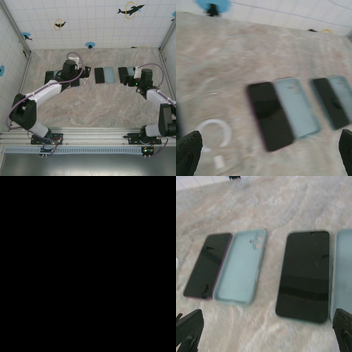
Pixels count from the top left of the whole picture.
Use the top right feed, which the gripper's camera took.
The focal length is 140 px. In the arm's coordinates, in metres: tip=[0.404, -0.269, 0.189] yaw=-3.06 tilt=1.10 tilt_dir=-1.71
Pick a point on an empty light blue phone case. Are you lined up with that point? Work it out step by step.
Empty light blue phone case: pixel (296, 108)
Where the gripper would land if lowered vertically: (226, 162)
Gap right in the image ~ 0.147 m
Gap up in the image ~ 0.124 m
Image right, in the arm's axes = (cos(yaw), sin(yaw)) = (cos(-3.06), sin(-3.06)) = (-0.997, -0.082)
Image up, in the arm's axes = (-sin(yaw), cos(yaw)) = (0.082, -0.997)
Move = gap right * image right + gap up * image up = 0.147 * (-0.997, -0.082) + 0.124 * (0.082, -0.997) = (-0.136, -0.136) m
Goal = tip + move = (0.404, -0.269) + (-0.136, -0.136) = (0.268, -0.405) m
Length of the move = sqrt((-0.136)**2 + (-0.136)**2) = 0.192 m
Lined up (within 0.02 m)? 0.192 >= 0.02, so no
